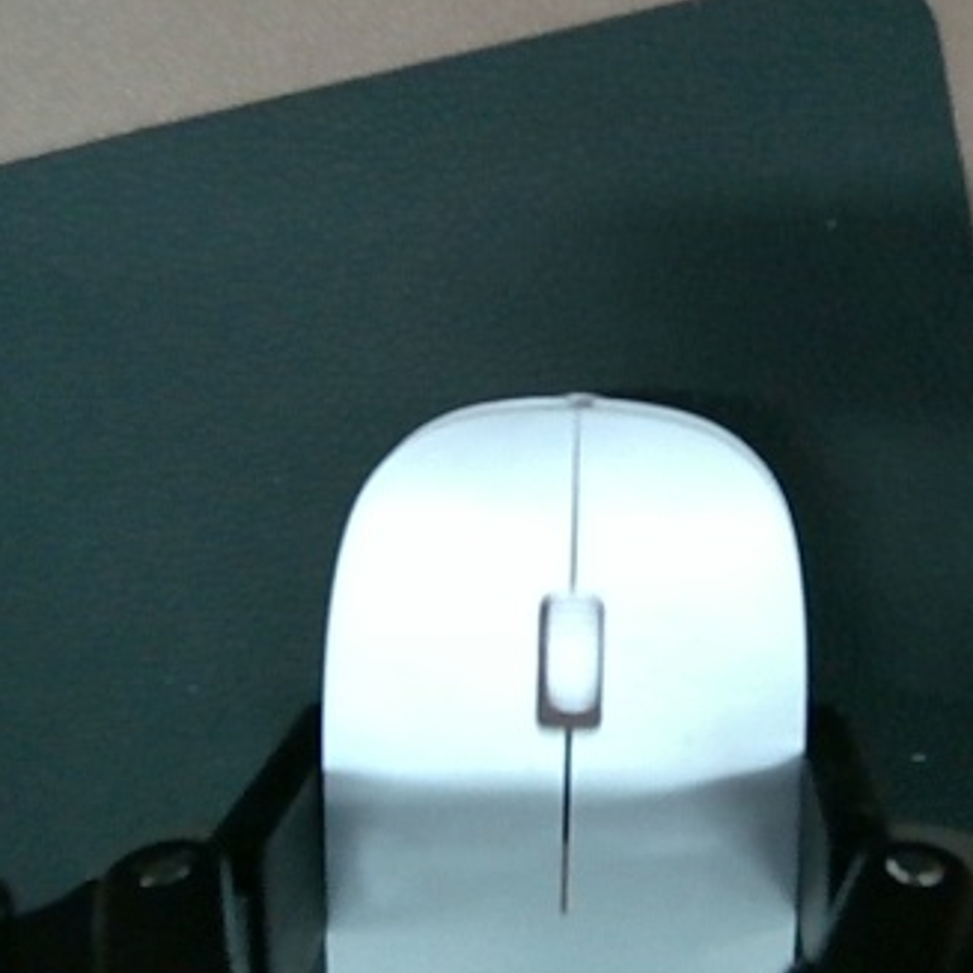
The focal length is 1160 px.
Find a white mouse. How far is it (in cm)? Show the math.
Position in the image: (563, 656)
Opposite edges: (322, 730), (801, 730)
Apparent span = 801 − 322 = 479 px
Physical span ≈ 5.6 cm
Distance = focal length × physical span / apparent span = 1160 × 5.6 / 479 = 13.6 cm
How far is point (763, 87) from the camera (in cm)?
15.3
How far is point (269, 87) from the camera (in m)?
0.158
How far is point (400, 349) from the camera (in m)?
0.160
